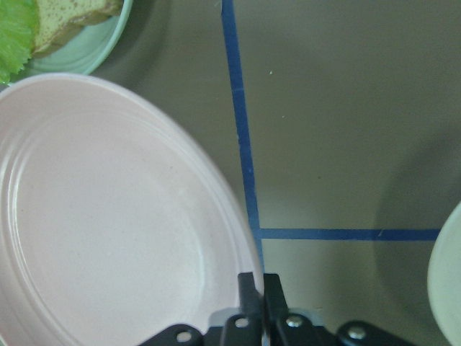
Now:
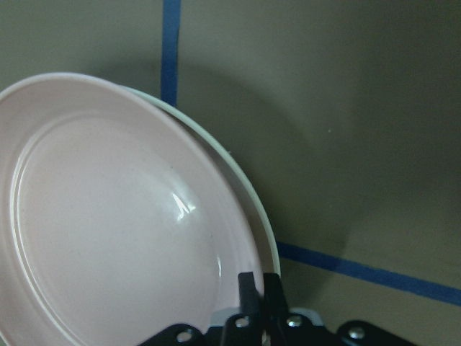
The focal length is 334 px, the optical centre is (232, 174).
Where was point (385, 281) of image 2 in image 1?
out of view
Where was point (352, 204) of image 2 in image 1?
out of view
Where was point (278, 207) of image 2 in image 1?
out of view
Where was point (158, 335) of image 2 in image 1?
on the gripper
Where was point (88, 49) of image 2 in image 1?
out of view
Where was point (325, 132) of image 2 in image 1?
out of view
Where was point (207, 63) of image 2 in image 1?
out of view
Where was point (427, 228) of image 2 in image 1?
out of view
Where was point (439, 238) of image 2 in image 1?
out of view
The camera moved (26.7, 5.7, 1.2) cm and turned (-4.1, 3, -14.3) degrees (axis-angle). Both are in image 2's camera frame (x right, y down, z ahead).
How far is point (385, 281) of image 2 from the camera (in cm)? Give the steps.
In image 1: out of view, so can't triangulate
Estimated depth ≈ 18.4 cm
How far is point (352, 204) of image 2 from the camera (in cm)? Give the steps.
In image 1: out of view, so can't triangulate
Estimated depth ≈ 17.7 cm
